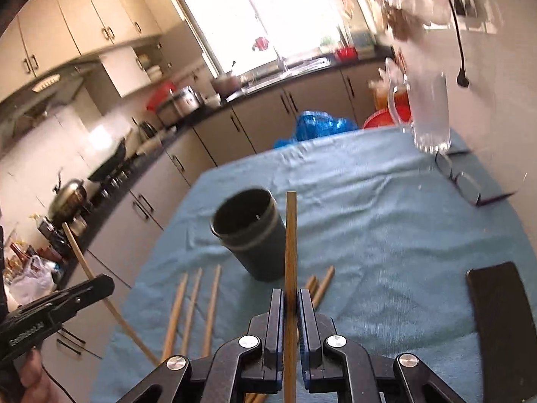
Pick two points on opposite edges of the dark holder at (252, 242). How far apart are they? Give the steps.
Actual size ≈ 7.1 cm
Edges: (234, 255), (280, 216)
Size in the image = √((280 - 234)² + (255 - 216)²) = 60 px
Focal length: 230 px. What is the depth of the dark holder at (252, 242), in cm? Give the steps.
Depth = focal length · actual size / size in the image = 230 · 7.1 / 60 = 27.2 cm
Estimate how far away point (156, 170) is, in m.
1.164
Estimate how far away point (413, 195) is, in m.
0.314
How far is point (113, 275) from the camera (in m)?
0.848
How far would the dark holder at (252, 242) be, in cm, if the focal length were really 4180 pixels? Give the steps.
Depth = focal length · actual size / size in the image = 4180 · 7.1 / 60 = 494.6 cm
